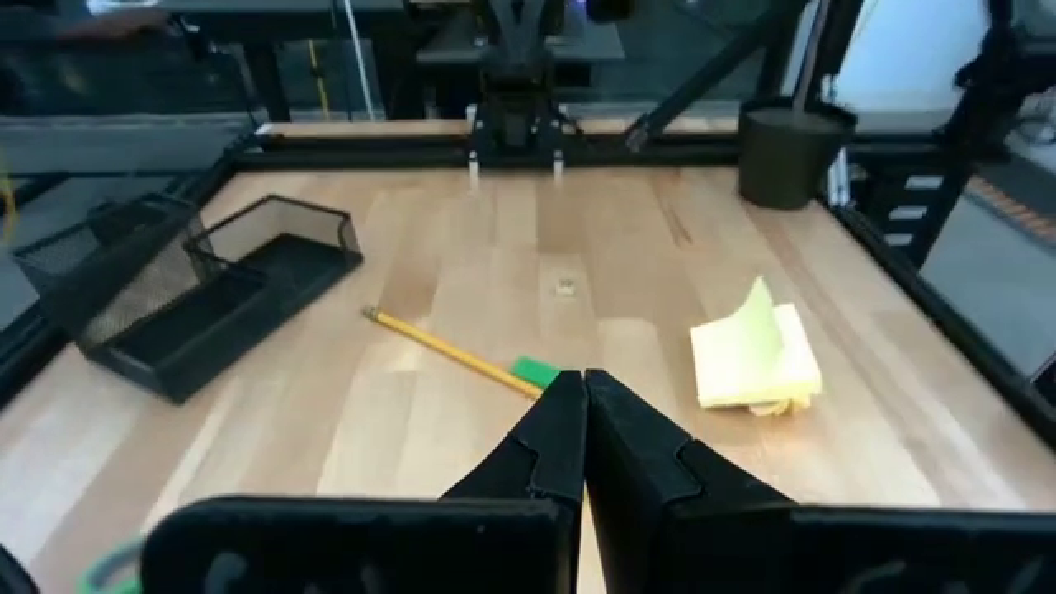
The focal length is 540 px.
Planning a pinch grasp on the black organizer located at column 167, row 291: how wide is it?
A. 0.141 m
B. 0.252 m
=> A
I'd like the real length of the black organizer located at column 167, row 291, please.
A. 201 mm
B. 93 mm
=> A
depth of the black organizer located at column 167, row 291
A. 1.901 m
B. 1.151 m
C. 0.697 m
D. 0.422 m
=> D
